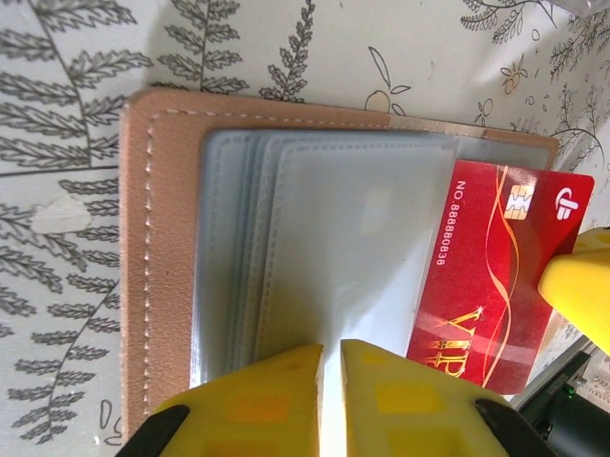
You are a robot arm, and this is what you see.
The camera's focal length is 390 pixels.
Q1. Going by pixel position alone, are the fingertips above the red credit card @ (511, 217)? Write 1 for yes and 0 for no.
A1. 0

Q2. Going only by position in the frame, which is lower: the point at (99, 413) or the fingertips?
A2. the point at (99, 413)

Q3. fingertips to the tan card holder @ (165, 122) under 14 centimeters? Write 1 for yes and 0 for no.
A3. 1

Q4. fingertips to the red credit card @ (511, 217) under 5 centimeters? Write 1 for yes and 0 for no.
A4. 0

